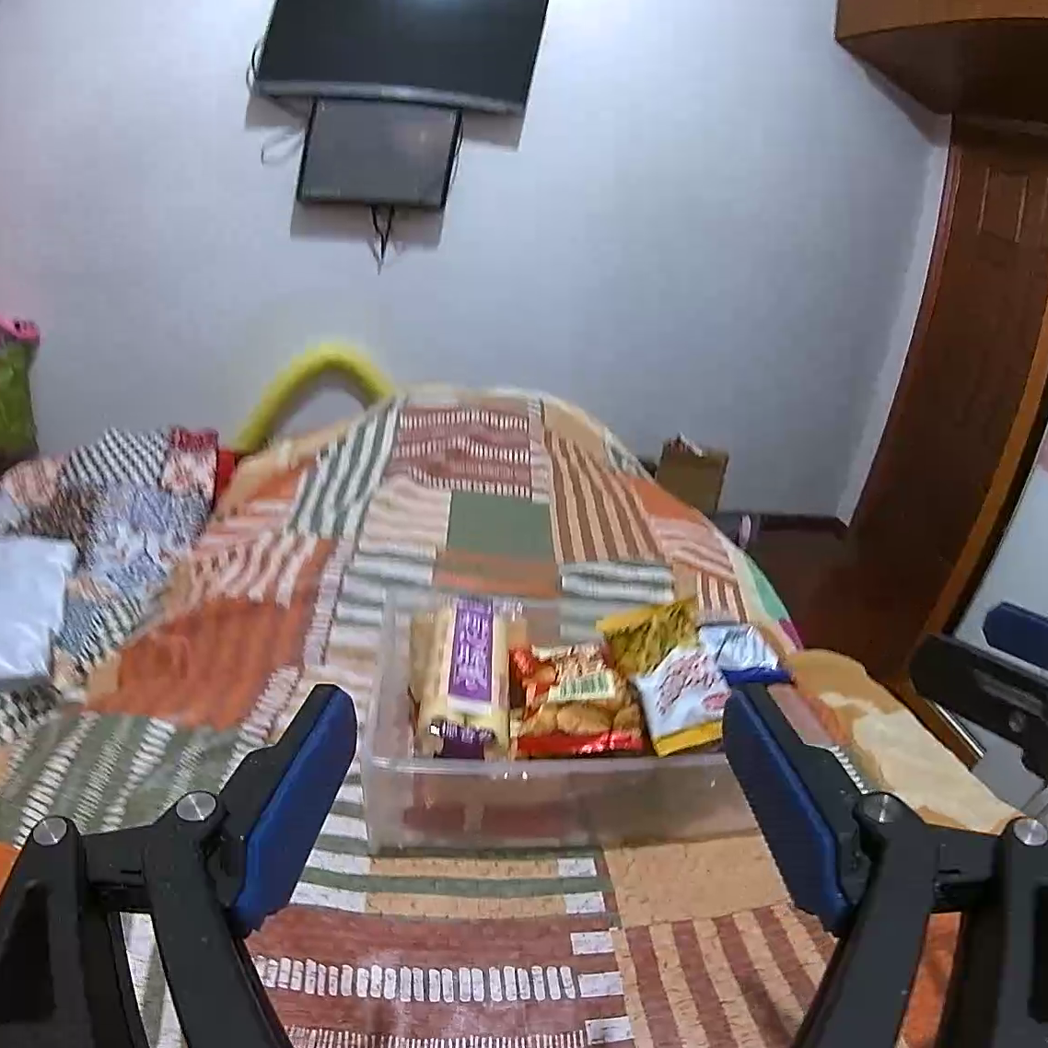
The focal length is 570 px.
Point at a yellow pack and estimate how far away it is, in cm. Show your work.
Location: (647, 635)
Endpoints: (645, 607), (658, 665)
Apparent size = √((658 − 645)² + (665 − 607)²) = 59 px
Physical size ≈ 3.2 cm
Distance from the camera = focal length × physical size ÷ apparent size = 570 × 3.2 ÷ 59 = 30.9 cm
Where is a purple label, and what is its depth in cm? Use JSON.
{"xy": [468, 675], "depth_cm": 28.2}
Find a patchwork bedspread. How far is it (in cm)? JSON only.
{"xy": [448, 961], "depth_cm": 20.6}
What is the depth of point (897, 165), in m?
1.547
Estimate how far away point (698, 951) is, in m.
0.221
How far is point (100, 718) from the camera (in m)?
0.281
